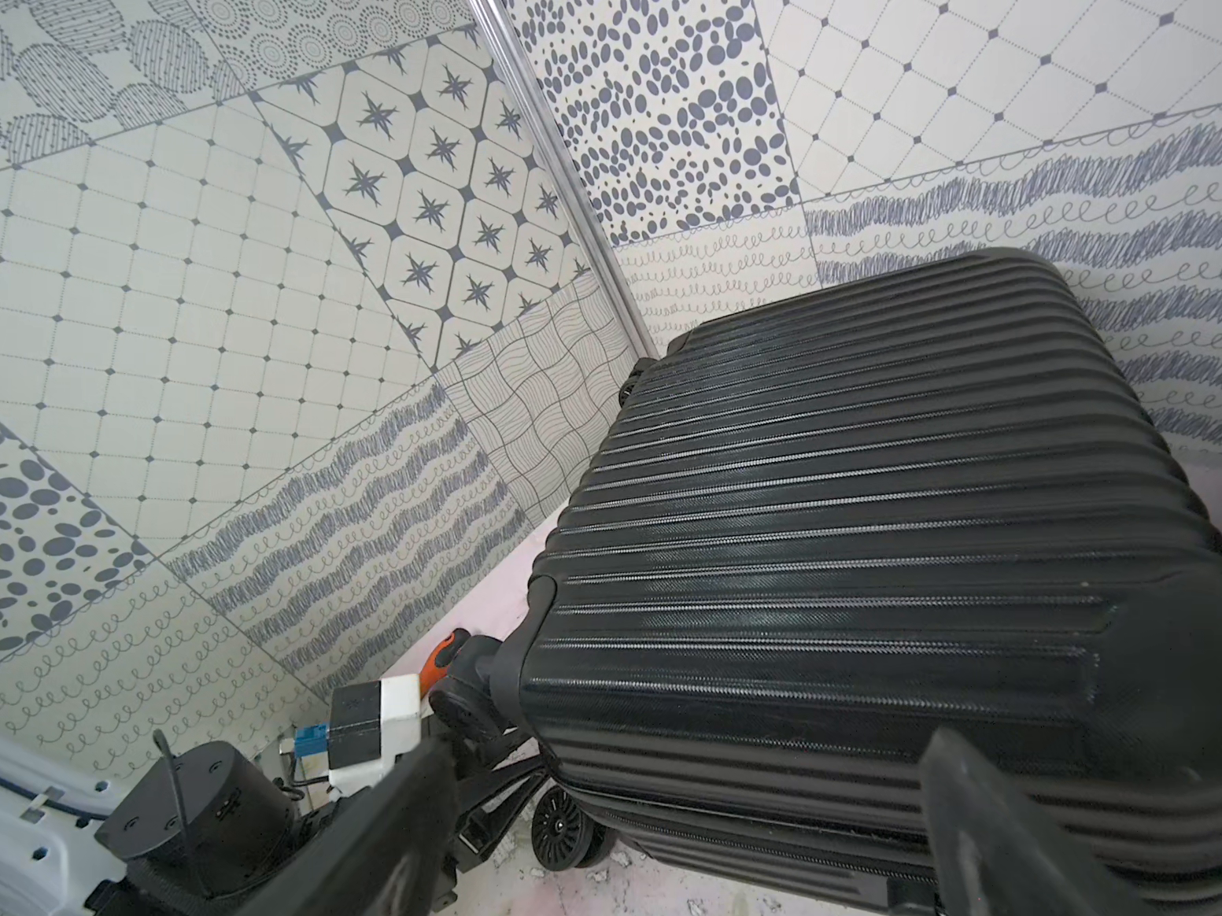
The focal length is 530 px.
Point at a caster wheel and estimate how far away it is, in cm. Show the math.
Position in the image: (564, 828)
Edge pixels: (536, 810), (582, 858)
Size in the image = sqrt((582 - 536)^2 + (858 - 810)^2) = 66 px
Real size ≈ 4.5 cm
Distance = focal length * real size / size in the image = 530 * 4.5 / 66 = 36.1 cm
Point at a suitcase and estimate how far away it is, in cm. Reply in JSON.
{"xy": [884, 533], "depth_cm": 24.6}
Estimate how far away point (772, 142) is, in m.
0.58
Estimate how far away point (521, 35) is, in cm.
73.2
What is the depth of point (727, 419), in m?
0.38
